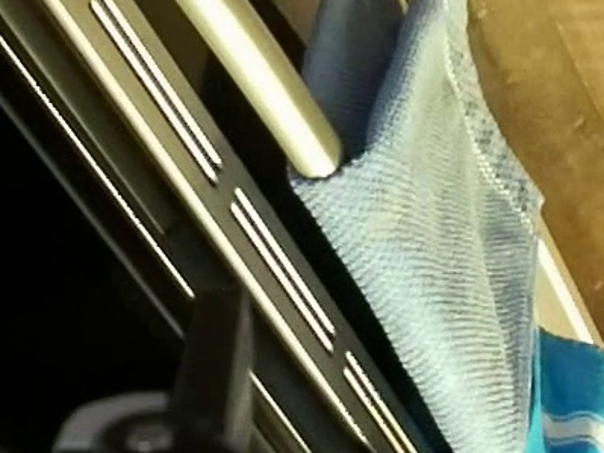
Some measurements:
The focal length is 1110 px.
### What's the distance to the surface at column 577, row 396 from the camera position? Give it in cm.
~87 cm

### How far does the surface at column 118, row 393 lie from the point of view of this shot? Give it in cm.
~54 cm

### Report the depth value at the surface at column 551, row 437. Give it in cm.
~83 cm

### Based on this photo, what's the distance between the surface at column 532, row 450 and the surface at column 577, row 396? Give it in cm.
~18 cm

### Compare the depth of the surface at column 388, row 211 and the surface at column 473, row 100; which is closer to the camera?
the surface at column 388, row 211

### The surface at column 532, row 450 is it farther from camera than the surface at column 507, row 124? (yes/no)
no

